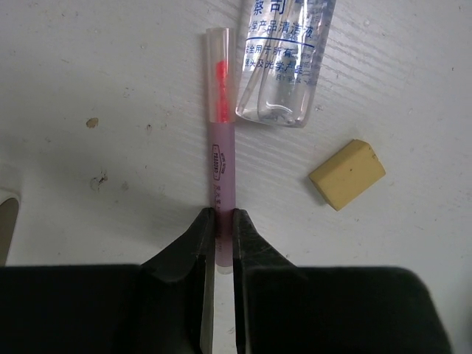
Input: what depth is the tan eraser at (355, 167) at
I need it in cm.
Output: 14.4 cm.
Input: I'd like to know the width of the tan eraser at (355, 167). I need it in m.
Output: 0.033 m.
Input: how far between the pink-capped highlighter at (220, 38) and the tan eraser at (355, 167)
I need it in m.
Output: 0.088 m.
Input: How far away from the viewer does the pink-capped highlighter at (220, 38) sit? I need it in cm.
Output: 12.0 cm.
